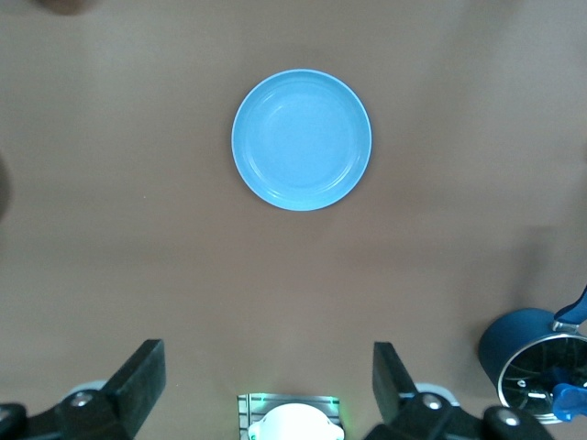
Q: Check whether the surface at (5, 324) lies at a greater depth than the surface at (83, 104).
a) Yes b) No
A: a
Q: Check whether the surface at (99, 319) lies at a greater depth than the surface at (521, 204).
a) No b) Yes
A: b
Q: What distance is the surface at (362, 268) from the camera at?
a) 199 mm b) 1008 mm c) 587 mm d) 341 mm
A: c
